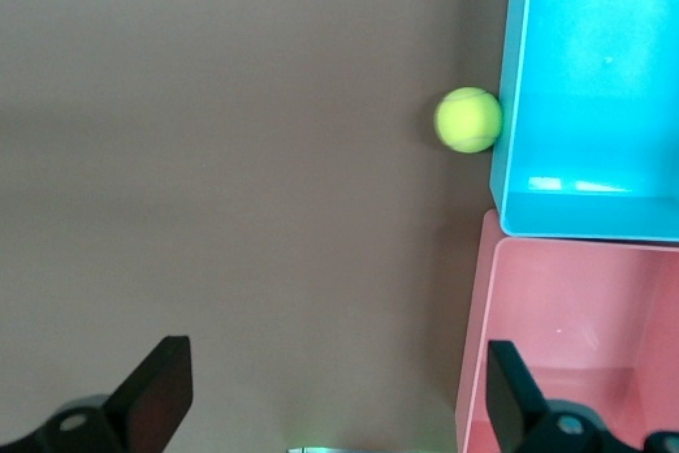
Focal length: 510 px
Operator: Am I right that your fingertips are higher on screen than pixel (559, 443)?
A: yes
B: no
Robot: A
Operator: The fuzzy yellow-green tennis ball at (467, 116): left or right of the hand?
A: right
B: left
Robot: A
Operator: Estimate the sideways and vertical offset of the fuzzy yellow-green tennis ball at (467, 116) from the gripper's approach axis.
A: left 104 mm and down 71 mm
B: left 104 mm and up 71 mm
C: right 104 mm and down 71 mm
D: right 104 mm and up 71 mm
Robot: D
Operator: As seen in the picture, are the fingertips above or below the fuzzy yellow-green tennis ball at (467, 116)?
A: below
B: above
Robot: A
